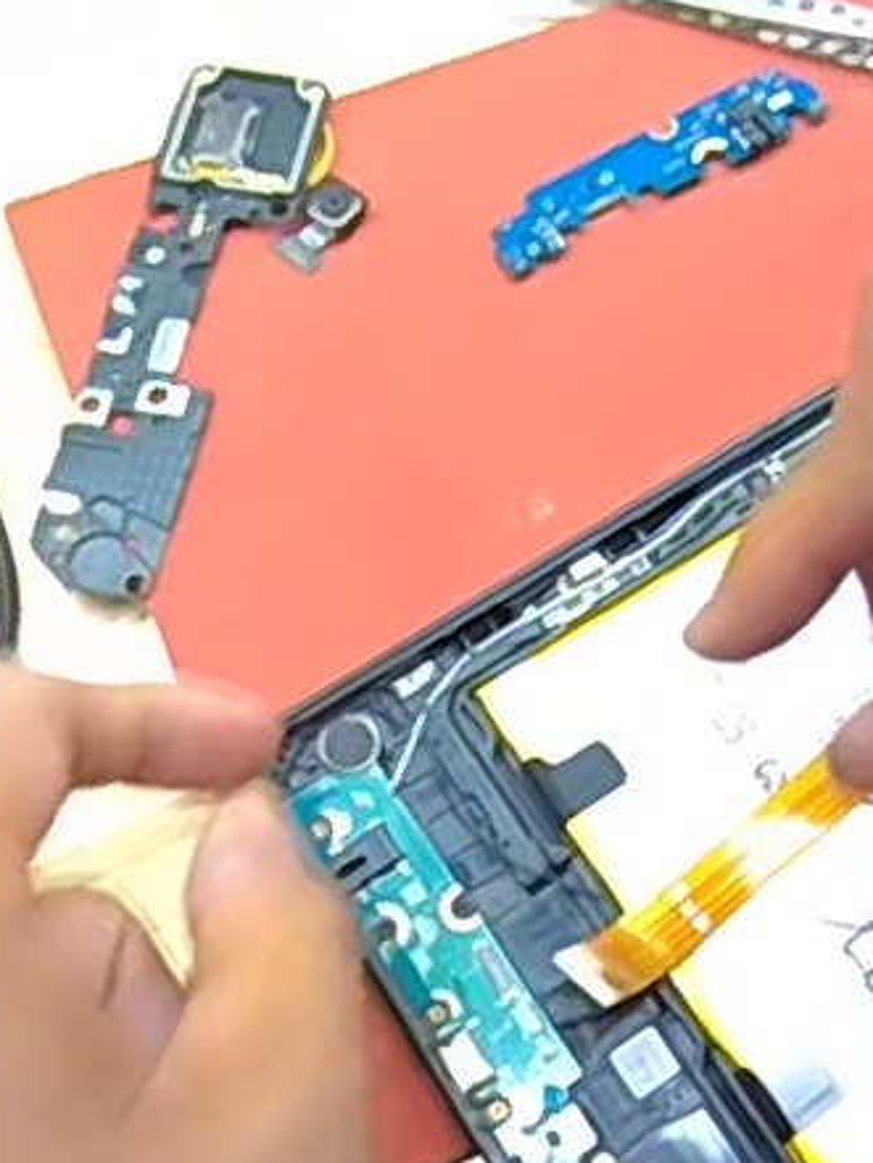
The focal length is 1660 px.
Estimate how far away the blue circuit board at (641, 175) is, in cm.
31.9
